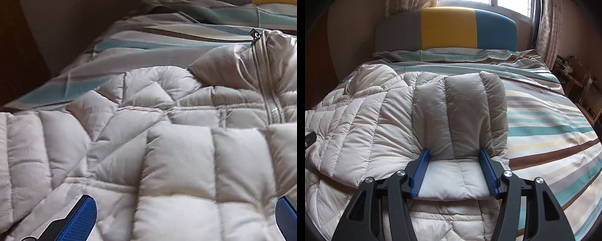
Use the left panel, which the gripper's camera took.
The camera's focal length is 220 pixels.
1. Give me the depth of the beige quilted puffer jacket seen at x=222, y=120.
[1] 0.188 m
[2] 0.062 m
[3] 0.108 m
[4] 0.036 m
1
2. Could you work out the distance between the beige quilted puffer jacket seen at x=222, y=120 and the spot at x=114, y=214?
[1] 0.063 m
[2] 0.121 m
[3] 0.234 m
[4] 0.033 m
2
3. Looking at this photo, what's the depth of the spot at x=87, y=17?
[1] 1.176 m
[2] 2.193 m
[3] 0.338 m
[4] 0.631 m
1
4. Of the two, the spot at x=224, y=233 and the spot at x=263, y=92, which one is farther back?
[1] the spot at x=263, y=92
[2] the spot at x=224, y=233
1
5. Where along the depth axis is the spot at x=114, y=164, counting from the camera?
[1] 0.258 m
[2] 0.172 m
[3] 0.386 m
2
